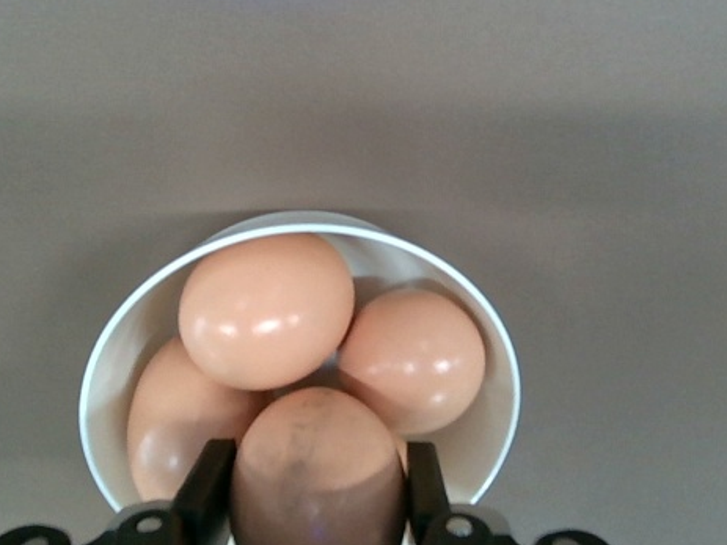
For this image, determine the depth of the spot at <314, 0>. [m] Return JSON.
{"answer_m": 0.163}

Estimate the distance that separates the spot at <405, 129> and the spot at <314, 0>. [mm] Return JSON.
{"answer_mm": 44}

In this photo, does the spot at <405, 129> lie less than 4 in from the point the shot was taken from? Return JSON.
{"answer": false}

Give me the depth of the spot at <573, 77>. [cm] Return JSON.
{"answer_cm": 18.1}

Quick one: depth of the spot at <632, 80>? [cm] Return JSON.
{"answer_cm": 18.3}

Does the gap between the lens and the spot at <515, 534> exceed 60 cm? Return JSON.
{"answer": false}

